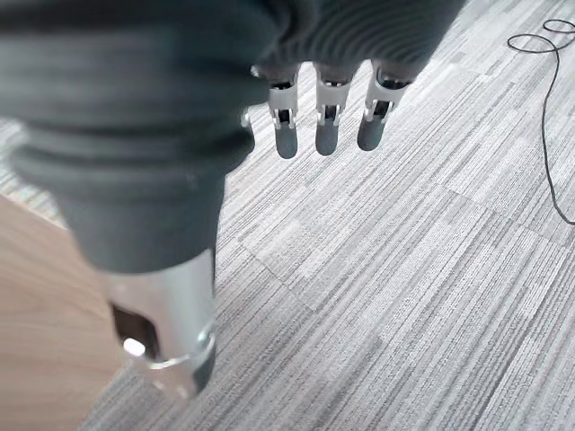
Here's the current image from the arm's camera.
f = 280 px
### Tell me if the spot at pixel column 237, row 49 is nearer to the camera than 10 centimeters. (yes/no)
yes

### What's the depth to the spot at pixel column 460, row 185 (centimetres)?
approximately 63.8 centimeters

### Work out whether the spot at pixel column 40, row 37 or the spot at pixel column 367, row 311 is the more distant one.
the spot at pixel column 367, row 311

### Which is farther away in this picture, the spot at pixel column 90, row 391 or the spot at pixel column 164, row 211?
the spot at pixel column 90, row 391

### Find the real distance, not the image one, between the spot at pixel column 237, row 49 and the spot at pixel column 164, row 211. (Unit: centimetres)
approximately 3.7 centimeters

### i need the depth for the spot at pixel column 405, row 399
(Unit: centimetres)
approximately 47.7 centimeters

